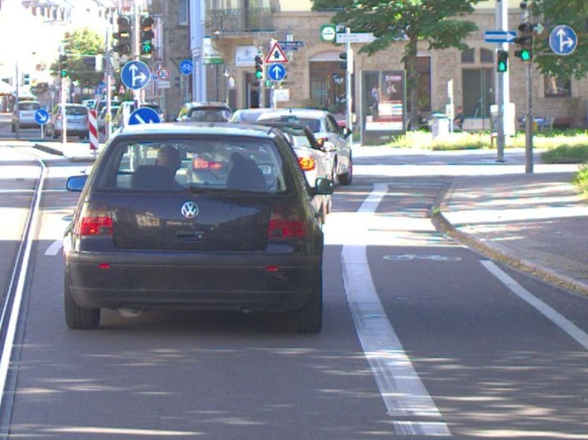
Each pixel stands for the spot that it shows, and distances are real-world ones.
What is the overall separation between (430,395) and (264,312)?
2.70 meters

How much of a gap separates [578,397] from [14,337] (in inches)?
178

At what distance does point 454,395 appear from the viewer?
1425 cm

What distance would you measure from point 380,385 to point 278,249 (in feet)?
8.00

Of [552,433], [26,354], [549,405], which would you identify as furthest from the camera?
[26,354]

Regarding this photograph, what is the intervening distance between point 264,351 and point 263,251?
2.09 ft

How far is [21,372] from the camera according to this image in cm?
1535

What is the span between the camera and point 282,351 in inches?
653

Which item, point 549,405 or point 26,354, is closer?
point 549,405

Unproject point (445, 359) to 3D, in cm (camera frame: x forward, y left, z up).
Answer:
(1621, -91, -83)

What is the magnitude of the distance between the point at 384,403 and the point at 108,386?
5.23 feet

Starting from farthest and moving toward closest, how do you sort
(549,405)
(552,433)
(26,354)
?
(26,354), (549,405), (552,433)

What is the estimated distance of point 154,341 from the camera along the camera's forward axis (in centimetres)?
1699

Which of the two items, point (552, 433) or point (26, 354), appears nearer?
point (552, 433)

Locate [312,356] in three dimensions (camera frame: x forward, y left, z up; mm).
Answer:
(16365, -110, -829)

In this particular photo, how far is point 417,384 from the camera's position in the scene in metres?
14.7

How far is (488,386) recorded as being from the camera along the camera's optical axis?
14.8 m

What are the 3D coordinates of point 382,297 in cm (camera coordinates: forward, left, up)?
(2134, -70, -61)

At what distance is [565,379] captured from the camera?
15.2 meters

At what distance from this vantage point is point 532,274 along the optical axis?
2453 cm

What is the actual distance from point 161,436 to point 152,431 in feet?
0.36

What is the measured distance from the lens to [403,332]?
58.8ft
